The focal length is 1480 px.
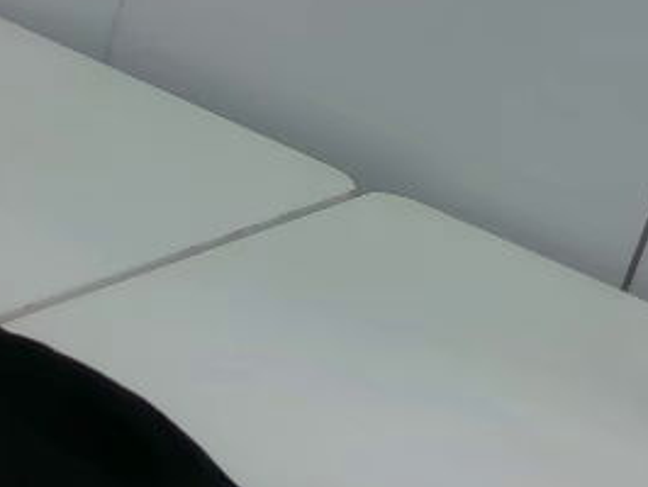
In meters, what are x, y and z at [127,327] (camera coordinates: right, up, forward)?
(-0.082, -0.035, 0.623)

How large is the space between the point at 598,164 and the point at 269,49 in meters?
0.225

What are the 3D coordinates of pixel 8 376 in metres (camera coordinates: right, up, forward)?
(-0.110, -0.046, 0.520)

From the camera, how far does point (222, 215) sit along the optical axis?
2.589ft

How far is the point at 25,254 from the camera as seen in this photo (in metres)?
0.660

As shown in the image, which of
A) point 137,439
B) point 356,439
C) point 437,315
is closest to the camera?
point 137,439

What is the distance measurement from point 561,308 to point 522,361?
3.96 inches

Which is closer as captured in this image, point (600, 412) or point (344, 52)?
point (600, 412)

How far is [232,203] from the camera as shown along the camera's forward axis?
81.2 cm

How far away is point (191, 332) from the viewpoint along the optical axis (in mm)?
638

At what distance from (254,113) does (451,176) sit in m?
0.140

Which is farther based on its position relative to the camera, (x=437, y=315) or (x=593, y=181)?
(x=593, y=181)

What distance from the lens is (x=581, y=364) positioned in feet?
2.450

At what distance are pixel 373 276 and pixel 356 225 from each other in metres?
0.076

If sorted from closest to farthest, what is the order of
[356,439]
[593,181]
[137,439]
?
1. [137,439]
2. [356,439]
3. [593,181]

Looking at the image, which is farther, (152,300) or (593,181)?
(593,181)

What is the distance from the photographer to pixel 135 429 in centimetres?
50.4

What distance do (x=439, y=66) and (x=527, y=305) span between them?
0.193 meters

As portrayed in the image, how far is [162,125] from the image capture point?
0.909m

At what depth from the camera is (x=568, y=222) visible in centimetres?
92.3

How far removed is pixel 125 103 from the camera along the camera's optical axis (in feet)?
3.047

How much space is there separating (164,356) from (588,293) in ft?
1.080

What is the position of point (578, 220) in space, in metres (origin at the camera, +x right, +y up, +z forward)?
(0.156, 0.015, 0.920)
